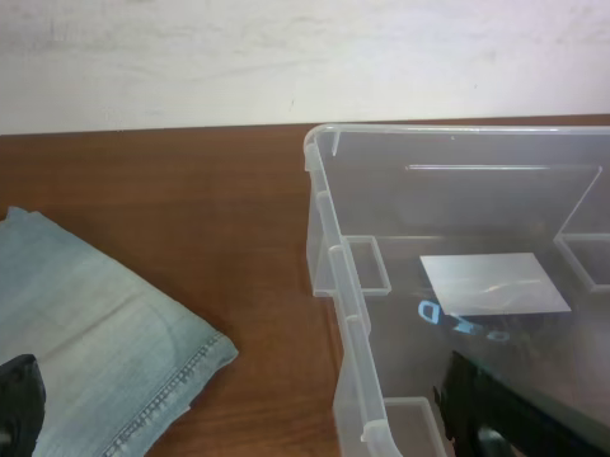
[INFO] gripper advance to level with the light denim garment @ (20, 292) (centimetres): 21.4
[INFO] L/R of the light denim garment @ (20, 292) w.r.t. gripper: left
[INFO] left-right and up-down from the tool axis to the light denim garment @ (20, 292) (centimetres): left 18.9; down 12.6
